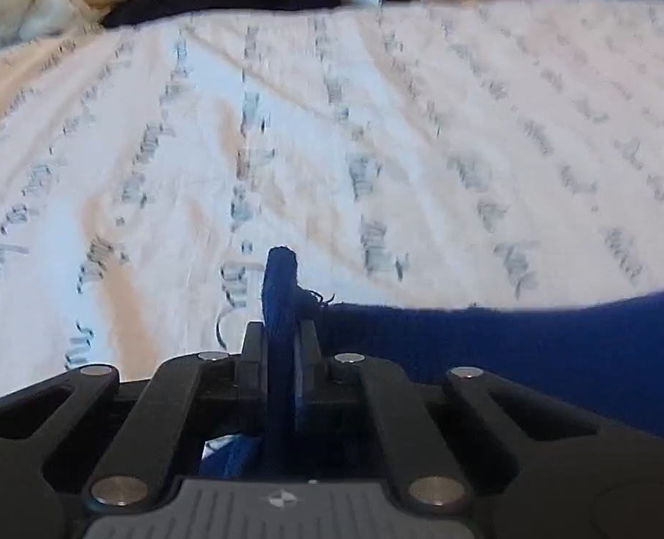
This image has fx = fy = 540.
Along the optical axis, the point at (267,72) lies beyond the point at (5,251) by 0.17 m.
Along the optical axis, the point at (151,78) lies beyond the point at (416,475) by 0.34 m.
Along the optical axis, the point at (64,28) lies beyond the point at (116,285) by 0.27 m.
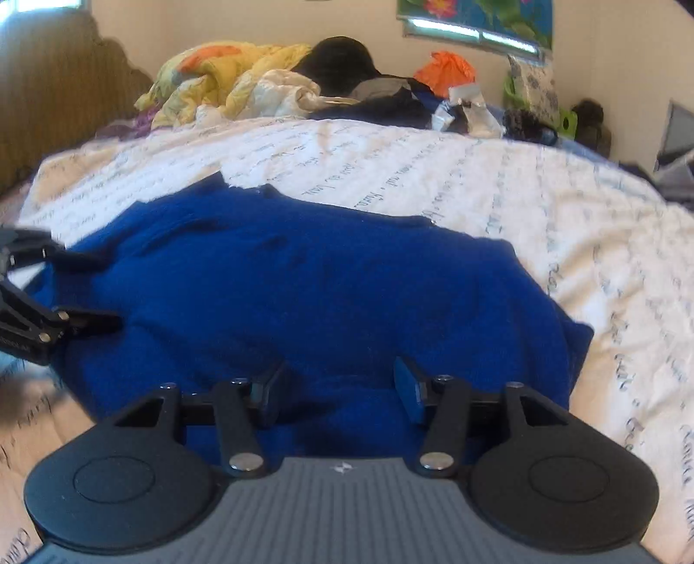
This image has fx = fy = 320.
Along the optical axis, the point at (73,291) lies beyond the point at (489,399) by 0.12 m.
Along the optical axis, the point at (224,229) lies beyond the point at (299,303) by 0.08 m.
